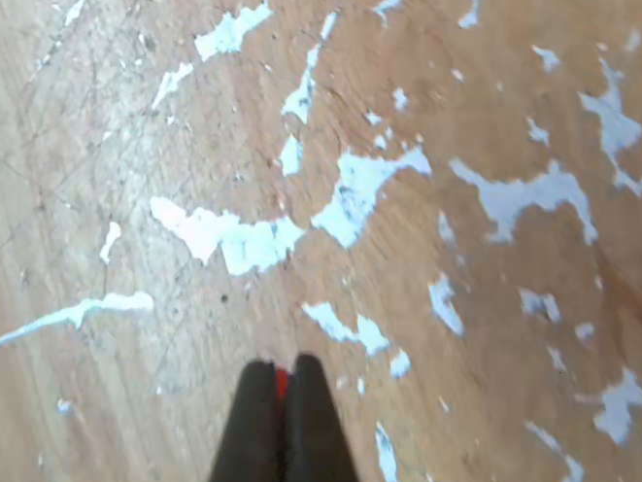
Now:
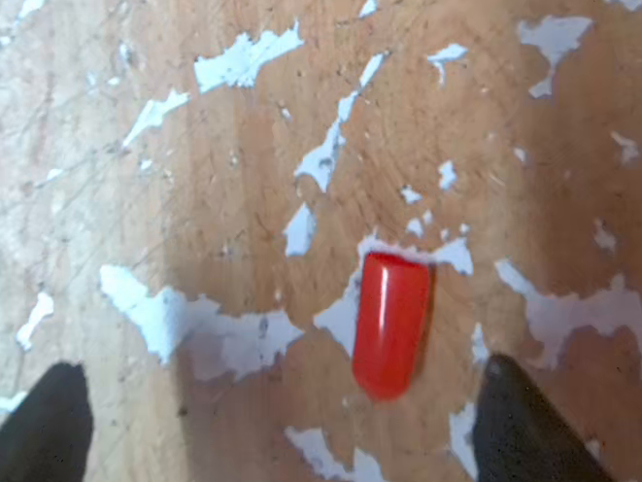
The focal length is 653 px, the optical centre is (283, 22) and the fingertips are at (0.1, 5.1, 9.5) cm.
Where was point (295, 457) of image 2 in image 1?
[312, 325]
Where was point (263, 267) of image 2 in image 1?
[268, 186]
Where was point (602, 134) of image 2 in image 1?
[525, 49]
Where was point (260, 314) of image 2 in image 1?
[270, 221]
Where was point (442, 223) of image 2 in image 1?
[401, 136]
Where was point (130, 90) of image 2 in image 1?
[151, 67]
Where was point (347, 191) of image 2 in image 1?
[323, 121]
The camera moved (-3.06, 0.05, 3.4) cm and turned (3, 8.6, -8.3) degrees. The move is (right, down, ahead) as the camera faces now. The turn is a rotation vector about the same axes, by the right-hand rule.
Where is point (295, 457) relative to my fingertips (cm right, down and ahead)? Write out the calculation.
Match in image 1: (312, 325)
Lens distortion: small
Corrected for the turn = (312, 325) rotated by (-3, -8.6, 8.3) degrees = (165, 365)
Disparity in x = 165 − 295 = -130 px
Pixels from centre = 165 − 283 = -118 px
Depth = (focal length × move right − pixels from centre × move ahead) / disparity = (653 × (-3.06) − (-118) × 3.4) / (-130) = (-1998.18 − (-401.2)) / (-130) = -1596.98 / (-130) = 12.3 cm
Right of the camera ≈ 0.2 cm
Down from the camera ≈ 7.6 cm
Offset = (right, down, depth) − fingertips = (0.2, 7.6, 12.3) − (0.1, 5.1, 9.5) = (0.1, 2.5, 2.8) cm
Between the fingers? no
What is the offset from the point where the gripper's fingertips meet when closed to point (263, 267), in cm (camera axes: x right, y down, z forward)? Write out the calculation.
Match in image 1: (268, 186)
Lens distortion: small
Corrected for the turn = (268, 186) rotated by (-3, -8.6, 8.3) degrees = (141, 215)
Disparity in x = 141 − 263 = -122 px
Pixels from centre = 141 − 283 = -142 px
Depth = (focal length × move right − pixels from centre × move ahead) / disparity = (653 × (-3.06) − (-142) × 3.4) / (-122) = (-1998.18 − (-482.8)) / (-122) = -1515.38 / (-122) = 12.4 cm
Right of the camera ≈ -0.4 cm
Down from the camera ≈ 4.4 cm
Offset = (right, down, depth) − fingertips = (-0.4, 4.4, 12.4) − (0.1, 5.1, 9.5) = (-0.5, -0.7, 2.9) cm
Between the fingers? no
